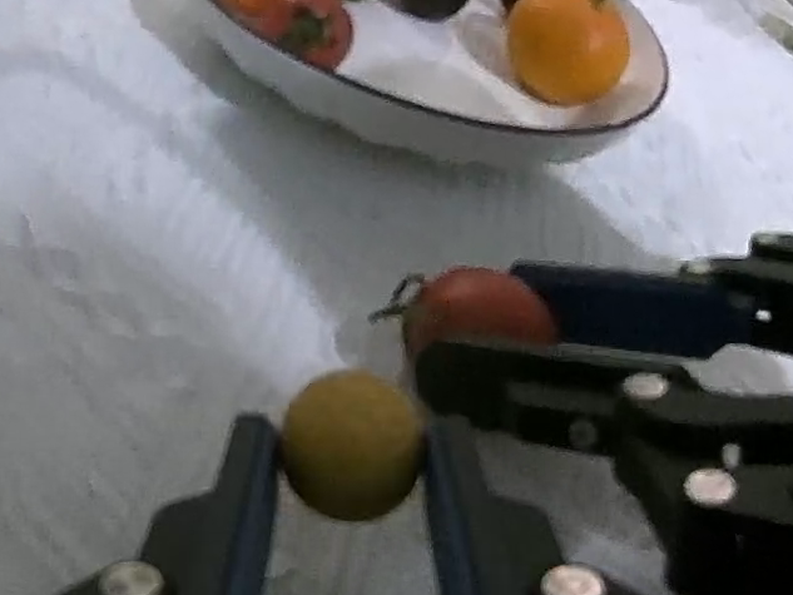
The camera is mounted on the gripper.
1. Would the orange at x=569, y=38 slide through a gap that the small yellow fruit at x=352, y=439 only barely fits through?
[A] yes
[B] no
B
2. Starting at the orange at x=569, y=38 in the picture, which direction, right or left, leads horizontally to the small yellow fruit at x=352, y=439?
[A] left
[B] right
A
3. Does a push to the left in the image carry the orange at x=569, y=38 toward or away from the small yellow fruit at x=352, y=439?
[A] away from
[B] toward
B
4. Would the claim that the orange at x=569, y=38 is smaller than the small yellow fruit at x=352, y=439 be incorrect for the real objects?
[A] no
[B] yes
B
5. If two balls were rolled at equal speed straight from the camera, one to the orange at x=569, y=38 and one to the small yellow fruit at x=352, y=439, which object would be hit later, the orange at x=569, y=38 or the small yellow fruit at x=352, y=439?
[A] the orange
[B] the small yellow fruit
A
